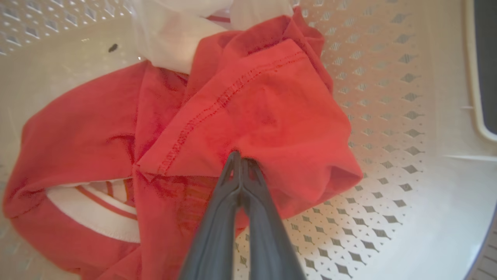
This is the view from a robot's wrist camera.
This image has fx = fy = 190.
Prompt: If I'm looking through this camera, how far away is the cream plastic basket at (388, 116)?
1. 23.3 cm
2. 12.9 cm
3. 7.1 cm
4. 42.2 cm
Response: 2

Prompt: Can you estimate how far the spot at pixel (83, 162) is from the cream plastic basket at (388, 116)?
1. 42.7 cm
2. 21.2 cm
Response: 2

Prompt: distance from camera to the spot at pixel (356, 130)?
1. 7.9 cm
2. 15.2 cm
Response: 2

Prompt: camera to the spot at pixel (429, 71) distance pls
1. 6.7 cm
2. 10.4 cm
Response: 2

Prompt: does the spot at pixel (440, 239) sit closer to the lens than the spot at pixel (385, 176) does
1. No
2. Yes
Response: 2

